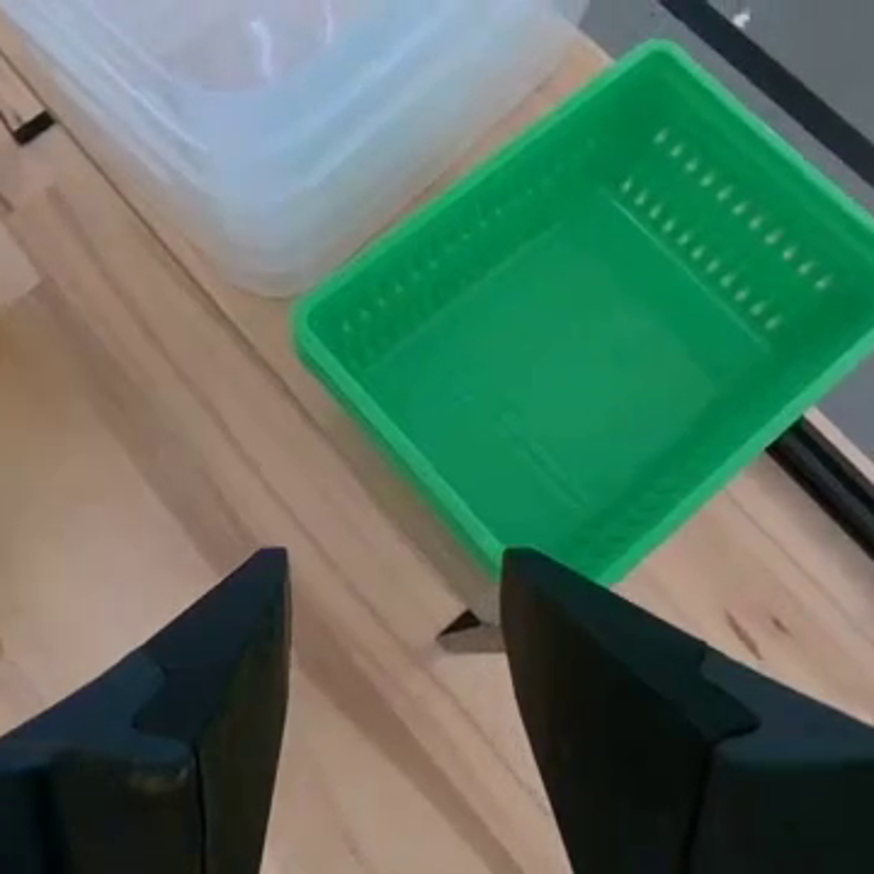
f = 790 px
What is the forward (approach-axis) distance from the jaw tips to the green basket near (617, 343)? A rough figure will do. about 175 mm
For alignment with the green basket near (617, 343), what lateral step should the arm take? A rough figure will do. 89 mm right
